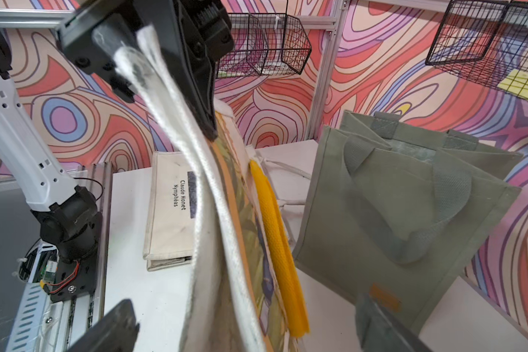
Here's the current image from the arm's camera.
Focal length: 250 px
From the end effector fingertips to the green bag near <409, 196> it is 35.9 cm.
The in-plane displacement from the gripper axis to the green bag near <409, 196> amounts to 23.2 cm right and 10.8 cm down.
